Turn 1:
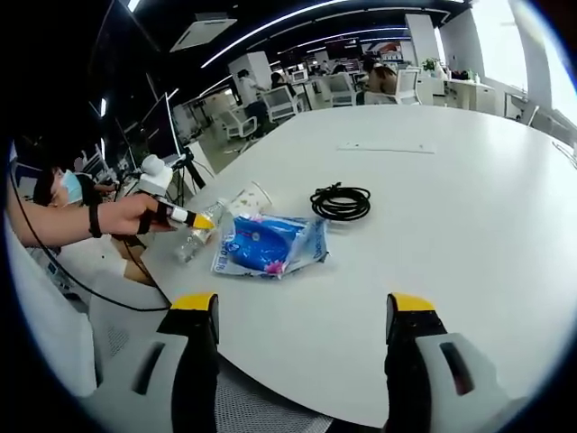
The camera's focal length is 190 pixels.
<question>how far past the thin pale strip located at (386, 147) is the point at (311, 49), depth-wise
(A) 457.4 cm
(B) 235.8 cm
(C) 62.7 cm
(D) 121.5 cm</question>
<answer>B</answer>
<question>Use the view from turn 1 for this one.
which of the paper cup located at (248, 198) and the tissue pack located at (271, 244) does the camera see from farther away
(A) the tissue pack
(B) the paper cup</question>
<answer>B</answer>
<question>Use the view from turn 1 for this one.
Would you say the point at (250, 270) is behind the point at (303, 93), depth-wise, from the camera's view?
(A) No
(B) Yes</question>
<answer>A</answer>
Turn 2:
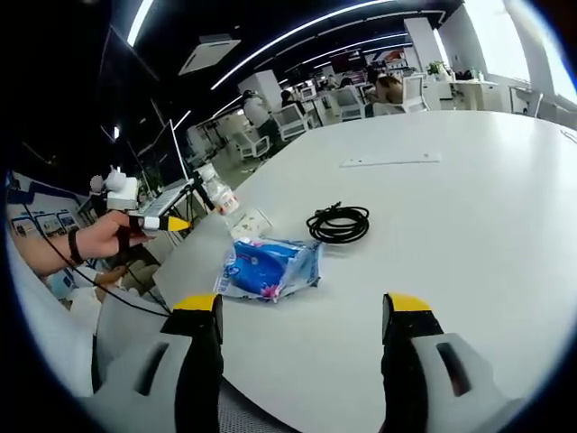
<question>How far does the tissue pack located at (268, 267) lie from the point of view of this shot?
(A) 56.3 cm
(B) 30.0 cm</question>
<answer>B</answer>
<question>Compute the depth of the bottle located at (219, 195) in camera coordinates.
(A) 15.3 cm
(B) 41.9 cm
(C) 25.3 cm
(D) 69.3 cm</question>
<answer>B</answer>
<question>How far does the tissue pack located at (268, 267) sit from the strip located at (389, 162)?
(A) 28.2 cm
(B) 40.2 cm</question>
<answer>B</answer>
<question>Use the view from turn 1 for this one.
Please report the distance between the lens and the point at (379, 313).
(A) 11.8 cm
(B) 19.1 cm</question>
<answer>B</answer>
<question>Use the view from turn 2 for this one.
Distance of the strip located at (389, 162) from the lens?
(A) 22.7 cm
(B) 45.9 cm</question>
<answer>B</answer>
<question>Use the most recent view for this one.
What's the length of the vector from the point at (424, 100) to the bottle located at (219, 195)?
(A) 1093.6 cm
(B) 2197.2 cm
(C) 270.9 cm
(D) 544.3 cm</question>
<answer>C</answer>
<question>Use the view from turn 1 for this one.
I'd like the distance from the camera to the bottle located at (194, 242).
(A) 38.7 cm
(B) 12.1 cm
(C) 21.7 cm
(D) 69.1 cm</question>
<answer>A</answer>
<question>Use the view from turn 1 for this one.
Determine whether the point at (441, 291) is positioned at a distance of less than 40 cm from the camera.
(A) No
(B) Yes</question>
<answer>B</answer>
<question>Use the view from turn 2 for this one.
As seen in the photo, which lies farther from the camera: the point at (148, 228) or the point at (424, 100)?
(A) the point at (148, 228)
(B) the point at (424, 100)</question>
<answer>B</answer>
